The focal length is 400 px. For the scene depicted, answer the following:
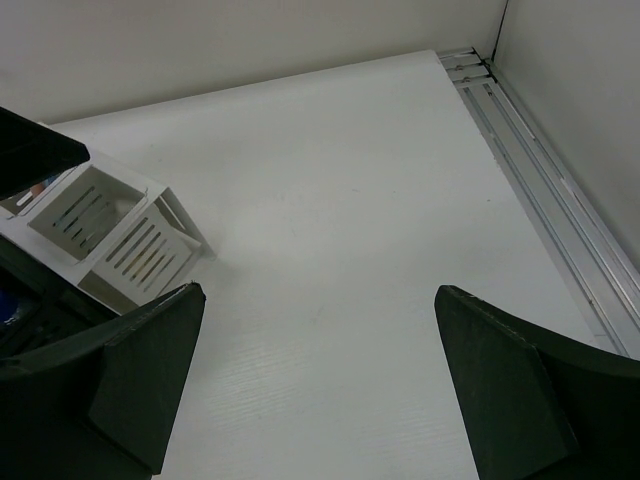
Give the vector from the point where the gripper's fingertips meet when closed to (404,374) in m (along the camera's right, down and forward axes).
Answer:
(0.081, 0.104, 0.212)

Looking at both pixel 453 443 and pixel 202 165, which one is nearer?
pixel 453 443

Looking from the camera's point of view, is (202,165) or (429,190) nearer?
(429,190)

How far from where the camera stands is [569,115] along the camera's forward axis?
1.646ft

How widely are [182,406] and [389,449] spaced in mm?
191

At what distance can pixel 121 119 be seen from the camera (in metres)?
0.588

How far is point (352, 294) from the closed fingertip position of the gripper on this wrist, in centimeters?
26.3

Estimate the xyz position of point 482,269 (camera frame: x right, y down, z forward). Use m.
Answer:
(0.172, 0.032, 0.407)

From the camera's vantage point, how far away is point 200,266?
0.441m

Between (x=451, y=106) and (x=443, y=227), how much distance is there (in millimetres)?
197

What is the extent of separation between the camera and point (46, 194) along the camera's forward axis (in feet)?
1.129

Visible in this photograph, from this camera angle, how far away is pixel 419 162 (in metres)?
0.489

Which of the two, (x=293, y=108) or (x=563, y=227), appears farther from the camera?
(x=293, y=108)

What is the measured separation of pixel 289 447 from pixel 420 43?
1.885ft

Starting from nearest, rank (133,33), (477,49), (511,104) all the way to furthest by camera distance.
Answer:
(133,33)
(511,104)
(477,49)

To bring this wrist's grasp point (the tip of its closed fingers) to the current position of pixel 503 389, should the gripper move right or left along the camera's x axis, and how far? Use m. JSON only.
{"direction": "right", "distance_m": 0.045}

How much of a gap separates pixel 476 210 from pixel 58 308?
0.415 m

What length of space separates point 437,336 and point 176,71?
1.653 feet

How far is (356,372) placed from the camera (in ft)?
1.201

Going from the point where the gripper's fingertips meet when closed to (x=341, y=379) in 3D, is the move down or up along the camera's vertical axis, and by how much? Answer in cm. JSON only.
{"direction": "down", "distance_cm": 11.0}

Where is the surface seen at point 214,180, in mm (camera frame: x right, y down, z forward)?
(-131, -74, 506)

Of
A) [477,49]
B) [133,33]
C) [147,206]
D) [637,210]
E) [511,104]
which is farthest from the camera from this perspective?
[477,49]

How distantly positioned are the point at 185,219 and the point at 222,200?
0.113 m

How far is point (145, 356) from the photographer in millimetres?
103

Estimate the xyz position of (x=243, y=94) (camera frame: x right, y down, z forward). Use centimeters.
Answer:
(-10.9, -21.5, 58.8)

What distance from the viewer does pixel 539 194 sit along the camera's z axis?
466mm

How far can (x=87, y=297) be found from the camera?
1.041ft
